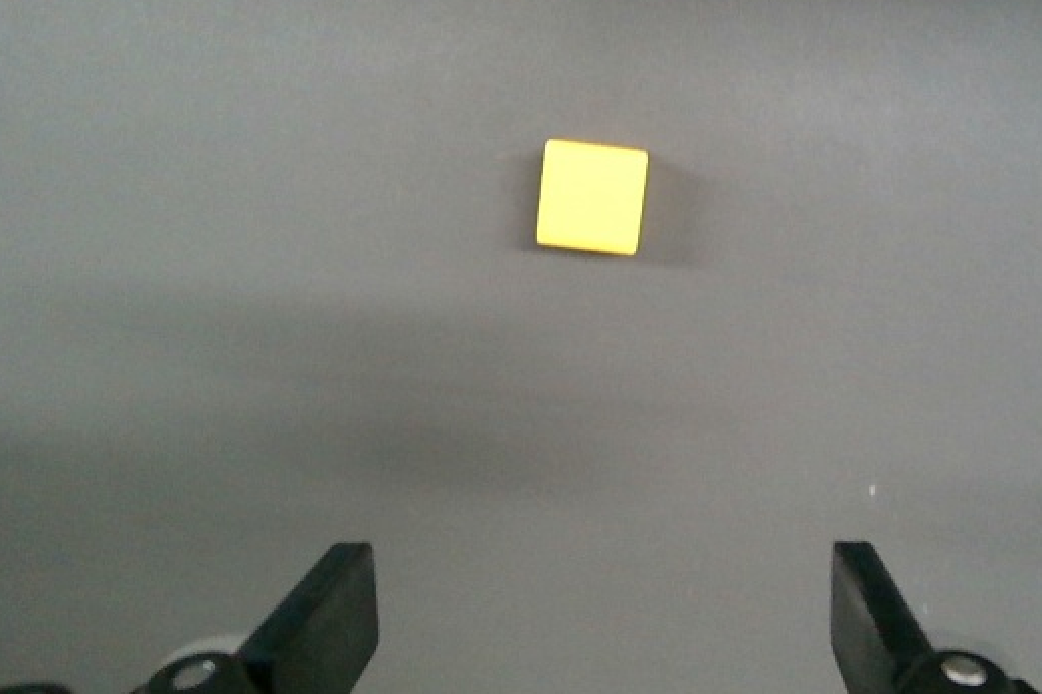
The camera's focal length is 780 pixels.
Looking through the camera, the small yellow block at (x=590, y=186) is about 14.8 inches away.
The small yellow block at (x=590, y=186) has a width of 1.9 inches.
